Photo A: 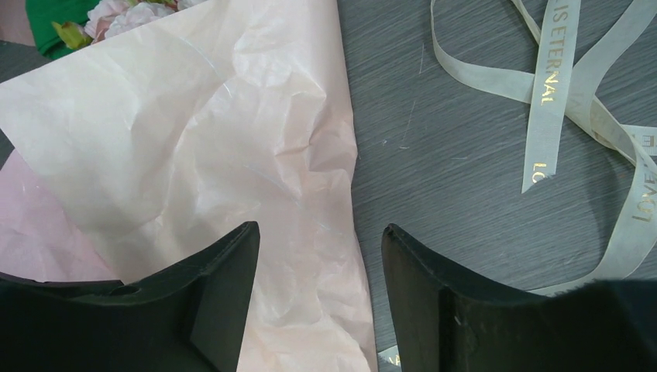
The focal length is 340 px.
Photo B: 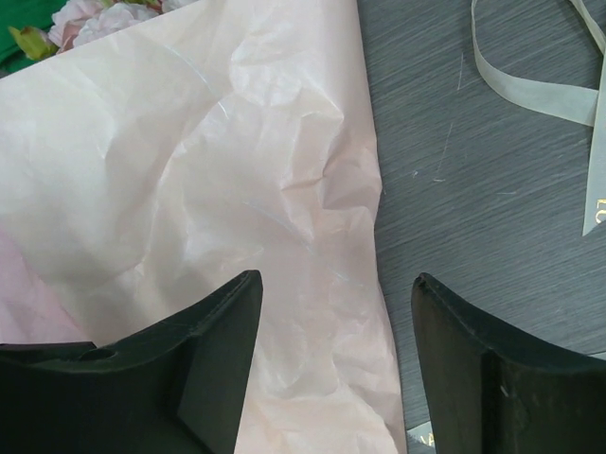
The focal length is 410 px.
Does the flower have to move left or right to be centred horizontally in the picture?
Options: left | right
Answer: right
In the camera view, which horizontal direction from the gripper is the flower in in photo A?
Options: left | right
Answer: left
